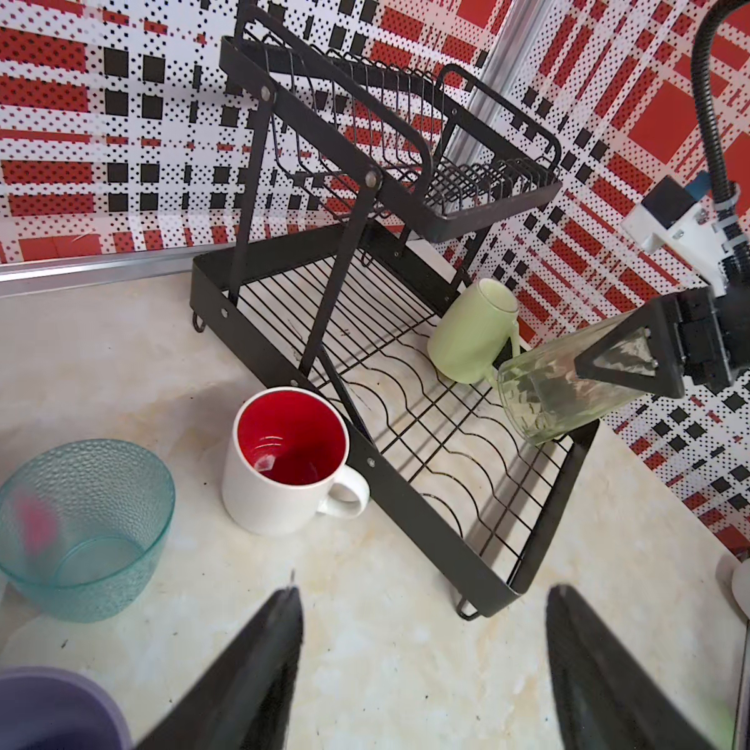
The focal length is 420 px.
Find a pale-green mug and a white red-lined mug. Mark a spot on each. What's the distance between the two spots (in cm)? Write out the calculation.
Pale-green mug: at (479, 324), depth ~ 48.1 cm
White red-lined mug: at (267, 449), depth ~ 36.3 cm
Offset in the image plane ~ 22.9 cm
Depth offset = 48.1 - 36.3 = 11.8 cm
Distance = sqrt(offset in the image plane**2 + depth offset**2) = sqrt(22.9**2 + 11.8**2) = 25.8 cm
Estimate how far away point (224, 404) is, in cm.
39.6
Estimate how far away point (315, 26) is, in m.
0.460
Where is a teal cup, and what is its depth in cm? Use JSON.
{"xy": [79, 514], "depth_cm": 26.5}
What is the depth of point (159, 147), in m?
0.445
